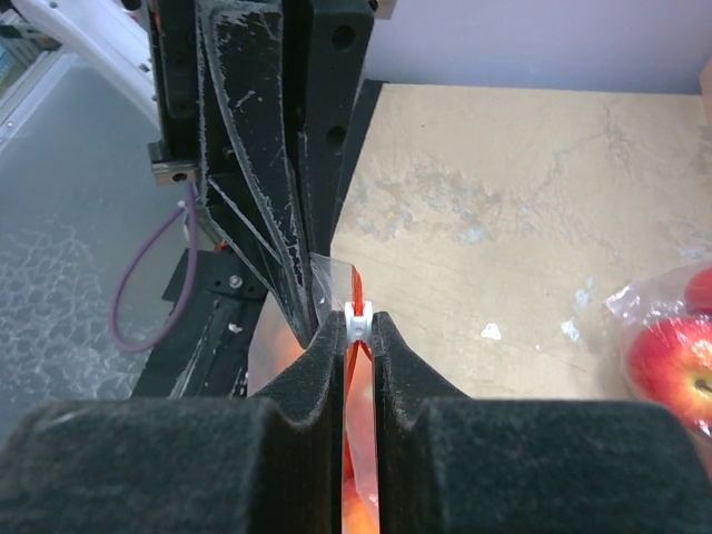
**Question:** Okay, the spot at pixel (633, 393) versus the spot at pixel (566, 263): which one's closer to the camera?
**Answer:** spot at pixel (633, 393)

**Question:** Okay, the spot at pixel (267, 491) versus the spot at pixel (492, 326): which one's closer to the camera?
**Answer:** spot at pixel (267, 491)

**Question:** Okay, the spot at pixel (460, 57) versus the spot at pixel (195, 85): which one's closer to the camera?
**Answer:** spot at pixel (195, 85)

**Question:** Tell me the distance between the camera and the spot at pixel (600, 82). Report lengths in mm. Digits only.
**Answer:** 555

